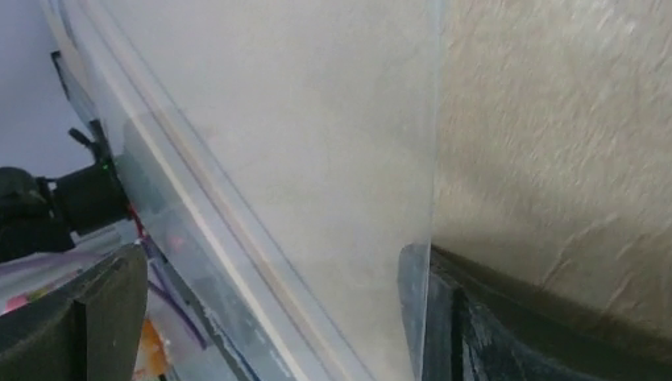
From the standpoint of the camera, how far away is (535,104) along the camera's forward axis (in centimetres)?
10.1

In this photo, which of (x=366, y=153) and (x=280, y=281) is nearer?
(x=366, y=153)

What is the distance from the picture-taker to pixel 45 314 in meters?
0.090

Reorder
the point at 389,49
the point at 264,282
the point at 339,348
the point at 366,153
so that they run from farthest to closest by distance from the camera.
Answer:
the point at 264,282 → the point at 339,348 → the point at 366,153 → the point at 389,49

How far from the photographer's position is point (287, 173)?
205 millimetres

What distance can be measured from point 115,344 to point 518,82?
9.2cm

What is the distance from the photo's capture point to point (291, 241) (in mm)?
232

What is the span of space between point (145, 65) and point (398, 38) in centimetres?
23.9

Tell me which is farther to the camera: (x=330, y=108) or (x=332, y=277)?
(x=332, y=277)

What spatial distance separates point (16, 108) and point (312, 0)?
2.409 ft

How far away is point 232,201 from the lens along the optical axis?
279 millimetres

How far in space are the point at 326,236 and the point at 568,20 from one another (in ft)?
0.406

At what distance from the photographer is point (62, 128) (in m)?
0.792

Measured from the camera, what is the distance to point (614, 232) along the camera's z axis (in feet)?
0.323

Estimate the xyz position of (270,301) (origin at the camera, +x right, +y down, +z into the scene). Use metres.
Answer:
(-0.034, 0.056, 0.287)

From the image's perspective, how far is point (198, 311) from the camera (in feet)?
1.635

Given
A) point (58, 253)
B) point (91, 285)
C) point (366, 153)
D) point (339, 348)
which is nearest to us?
point (91, 285)

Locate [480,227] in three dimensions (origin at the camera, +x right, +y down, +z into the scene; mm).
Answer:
(31, 8, 128)

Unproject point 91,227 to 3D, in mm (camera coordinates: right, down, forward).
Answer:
(-234, 35, 525)

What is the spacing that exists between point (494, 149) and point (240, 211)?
0.178 m

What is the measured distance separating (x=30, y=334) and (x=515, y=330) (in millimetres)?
73

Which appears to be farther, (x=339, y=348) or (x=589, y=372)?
(x=339, y=348)

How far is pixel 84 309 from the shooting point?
0.312 feet
